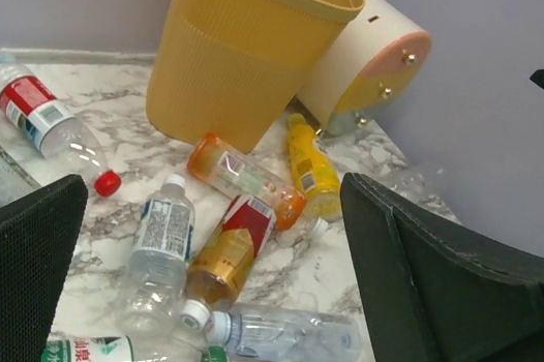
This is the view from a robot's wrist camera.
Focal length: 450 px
distance between the red cap at [109, 182] and the white-capped bottle at [151, 283]:
14.1 cm.
length (the white-capped bottle at [151, 283]):
19.0 cm.
less depth (the white-capped bottle at [151, 283] vs the red cap):
The white-capped bottle.
width across the white-capped bottle at [151, 283]:
6.0 cm.
